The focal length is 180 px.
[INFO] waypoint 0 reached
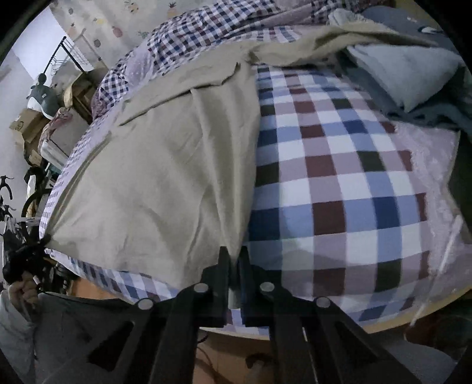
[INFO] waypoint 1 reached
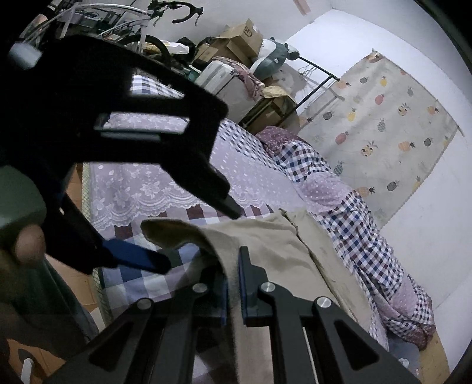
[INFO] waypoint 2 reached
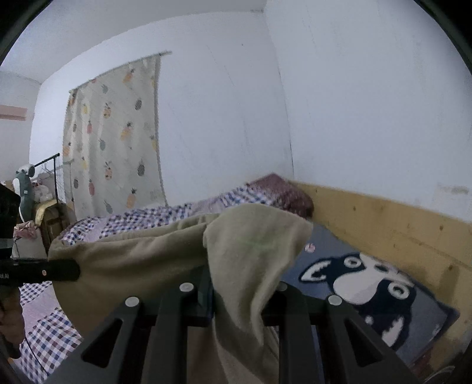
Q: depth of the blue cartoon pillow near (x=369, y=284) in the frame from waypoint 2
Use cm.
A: About 35.5 cm.
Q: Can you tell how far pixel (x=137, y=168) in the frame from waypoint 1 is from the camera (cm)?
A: About 23.2 cm.
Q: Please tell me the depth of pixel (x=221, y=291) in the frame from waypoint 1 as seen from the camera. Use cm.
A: About 8.0 cm.
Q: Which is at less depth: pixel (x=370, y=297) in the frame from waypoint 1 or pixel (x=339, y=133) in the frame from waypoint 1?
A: Pixel (x=370, y=297) in the frame from waypoint 1.
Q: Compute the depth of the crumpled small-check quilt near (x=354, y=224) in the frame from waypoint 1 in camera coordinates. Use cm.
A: About 80.2 cm.
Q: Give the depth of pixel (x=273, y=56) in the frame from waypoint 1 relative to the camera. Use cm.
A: About 114.9 cm.
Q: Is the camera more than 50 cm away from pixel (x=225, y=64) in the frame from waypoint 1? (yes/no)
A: Yes.
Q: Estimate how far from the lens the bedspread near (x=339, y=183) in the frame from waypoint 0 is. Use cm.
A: About 12.9 cm.
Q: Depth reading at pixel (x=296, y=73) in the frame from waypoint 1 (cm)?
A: About 137.0 cm.
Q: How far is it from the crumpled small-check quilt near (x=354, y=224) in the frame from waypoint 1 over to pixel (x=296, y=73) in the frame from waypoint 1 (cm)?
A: About 151.2 cm.
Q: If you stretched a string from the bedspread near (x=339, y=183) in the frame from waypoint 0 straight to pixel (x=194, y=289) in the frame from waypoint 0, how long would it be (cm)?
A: About 13.0 cm.
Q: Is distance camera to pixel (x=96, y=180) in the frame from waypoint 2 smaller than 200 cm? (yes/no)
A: Yes.
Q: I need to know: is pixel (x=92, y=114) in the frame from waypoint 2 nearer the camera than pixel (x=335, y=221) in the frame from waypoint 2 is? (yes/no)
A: No.
